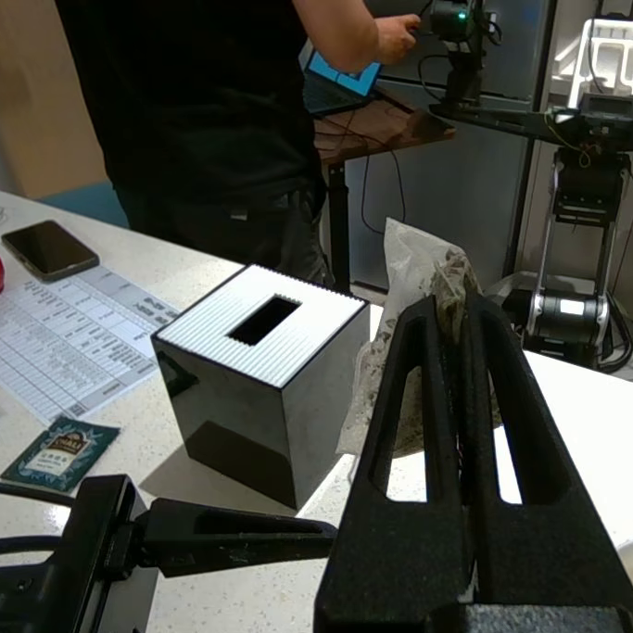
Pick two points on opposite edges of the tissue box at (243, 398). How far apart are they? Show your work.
Real size ≈ 19.4 cm
Endpoints: (220, 471), (284, 275)
Size in pixels = √((284 - 220)² + (471 - 275)²) = 206 px
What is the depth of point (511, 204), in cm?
169.3
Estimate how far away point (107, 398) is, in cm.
64.6
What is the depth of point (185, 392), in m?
0.511
